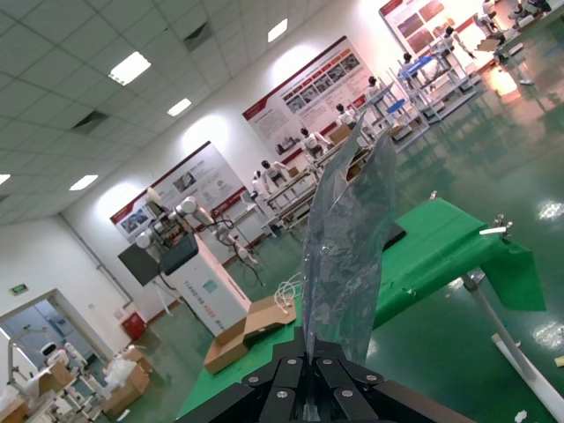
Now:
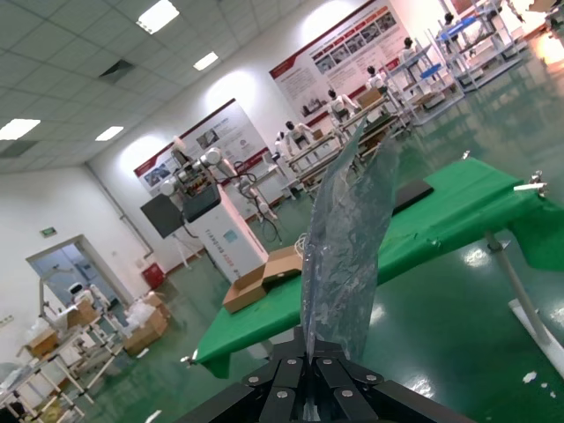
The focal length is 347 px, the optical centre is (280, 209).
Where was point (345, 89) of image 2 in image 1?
[316, 126]
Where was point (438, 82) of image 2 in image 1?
[404, 115]
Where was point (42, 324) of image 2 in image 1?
[10, 394]
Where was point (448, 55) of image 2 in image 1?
[410, 90]
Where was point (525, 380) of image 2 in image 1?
[517, 420]
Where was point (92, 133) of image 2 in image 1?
[65, 183]
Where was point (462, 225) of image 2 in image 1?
[434, 272]
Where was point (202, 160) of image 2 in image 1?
[177, 210]
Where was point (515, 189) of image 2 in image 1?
[481, 233]
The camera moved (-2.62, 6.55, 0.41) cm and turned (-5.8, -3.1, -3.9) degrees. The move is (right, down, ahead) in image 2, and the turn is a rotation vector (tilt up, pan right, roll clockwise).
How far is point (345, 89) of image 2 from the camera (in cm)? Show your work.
In image 1: (316, 126)
Lens distortion: small
Without the rotation = (316, 126) rotated by (5.8, 3.1, 3.9) degrees = (343, 90)
Parallax in x = 343 − 345 = -2 px, too small to triangulate
Estimated depth ≈ 868.6 cm
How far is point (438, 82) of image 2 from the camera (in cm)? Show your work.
In image 1: (404, 115)
Lens distortion: small
Without the rotation = (404, 115) rotated by (5.8, 3.1, 3.9) degrees = (438, 83)
Parallax in y = 83 − 82 = 1 px, too small to triangulate
Estimated depth ≈ 751.9 cm
